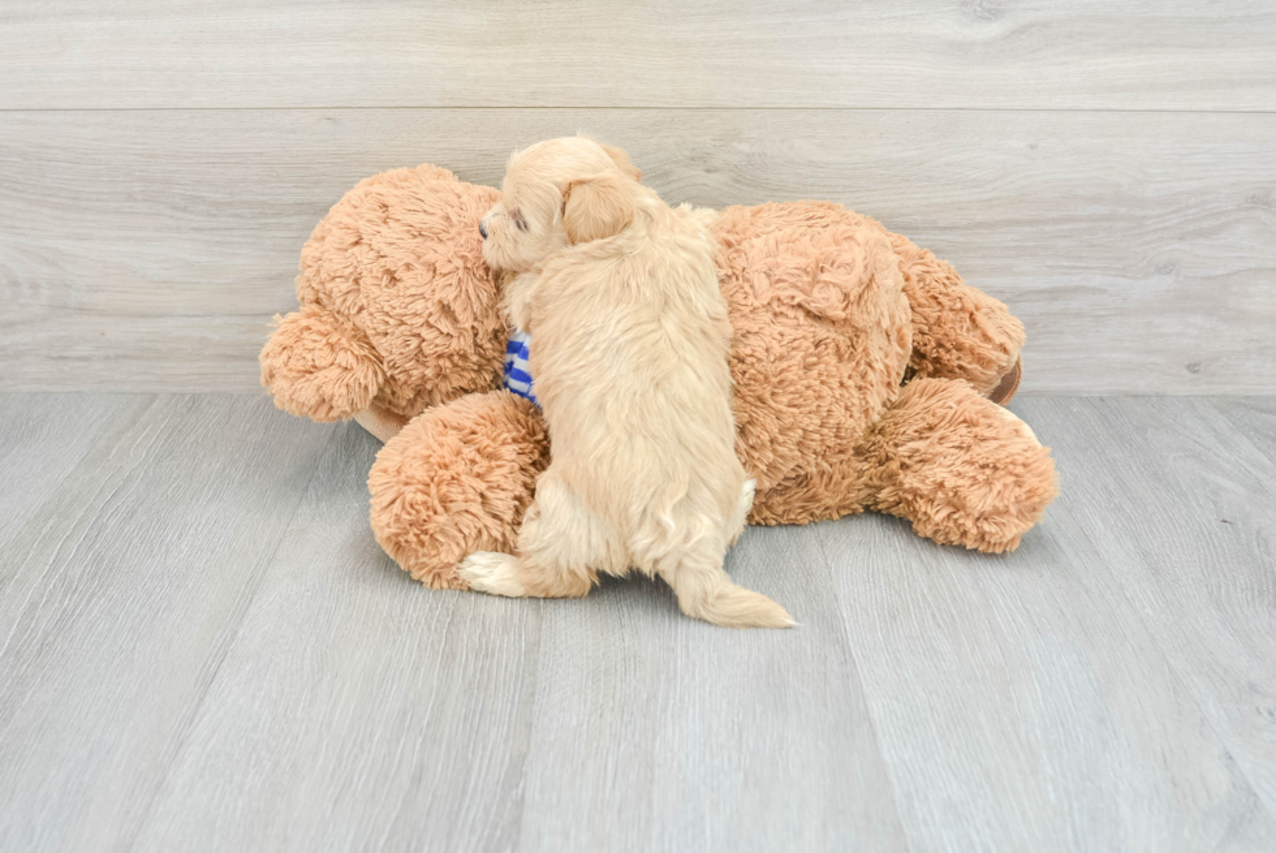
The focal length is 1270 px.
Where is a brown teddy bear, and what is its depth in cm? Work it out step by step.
Position in the image: (801, 374)
Edge pixels: (267, 348), (1048, 452)
Size in pixels = √((1048 − 267)² + (452 − 348)²) = 788 px
True size ≈ 43.7 cm
Distance = focal length × true size / size in pixels = 1270 × 43.7 / 788 = 70.4 cm
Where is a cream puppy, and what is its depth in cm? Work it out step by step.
Position in the image: (620, 387)
Edge pixels: (577, 137), (682, 610)
Size in pixels = √((682 − 577)² + (610 − 137)²) = 485 px
True size ≈ 24.5 cm
Distance = focal length × true size / size in pixels = 1270 × 24.5 / 485 = 64.2 cm
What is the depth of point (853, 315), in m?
0.685
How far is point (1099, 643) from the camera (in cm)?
65.3
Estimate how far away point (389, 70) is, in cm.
76.2
